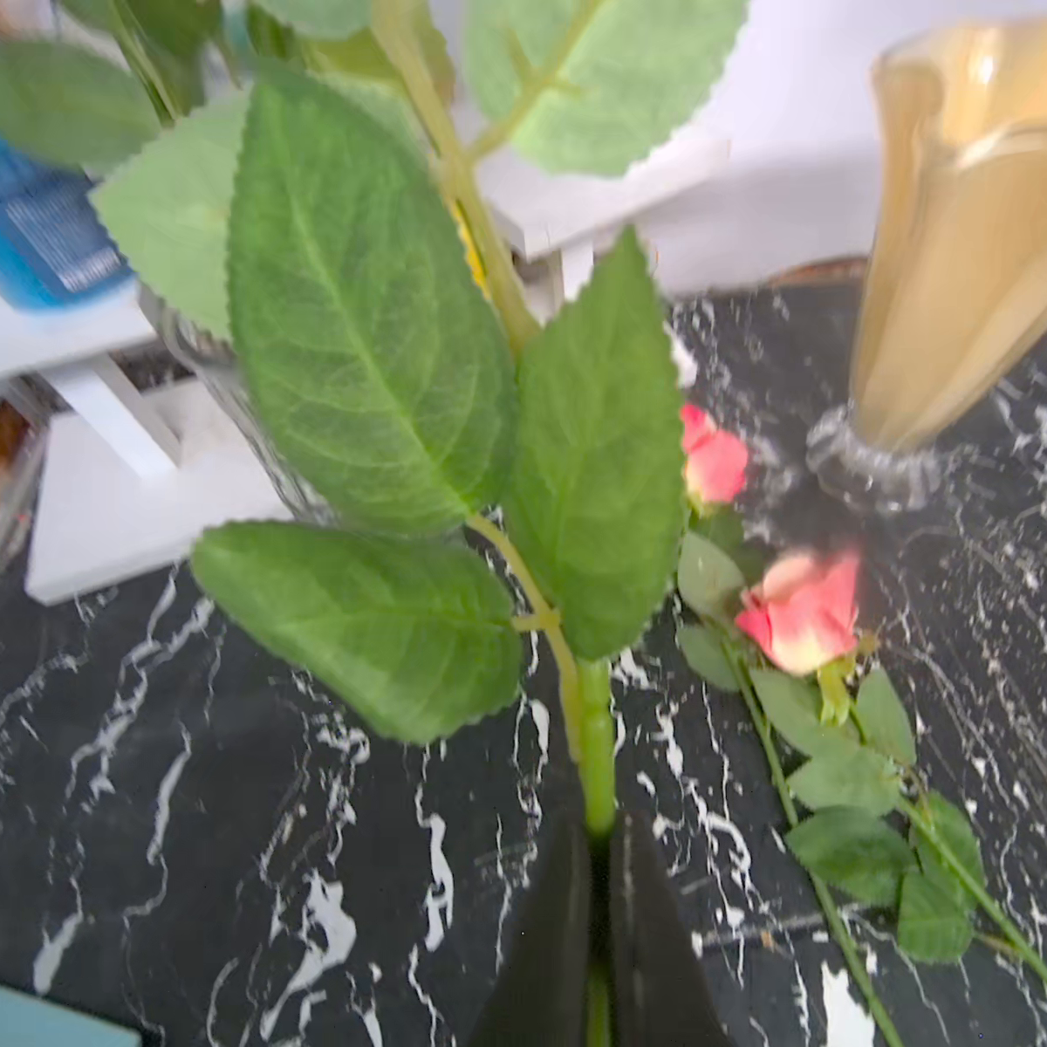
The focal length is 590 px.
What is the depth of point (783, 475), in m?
0.416
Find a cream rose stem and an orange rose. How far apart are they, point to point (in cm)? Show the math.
Cream rose stem: pixel (735, 663), depth: about 32.9 cm
Orange rose: pixel (799, 608), depth: about 30.0 cm
Gap in the image plane: about 4.2 cm
Depth gap = 32.9 - 30.0 = 2.9 cm
Straight-line distance = sqrt(gap in the image plane^2 + depth gap^2) = sqrt(4.2^2 + 2.9^2) = 5.1 cm
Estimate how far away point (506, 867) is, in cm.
28.6
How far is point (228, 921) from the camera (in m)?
0.274
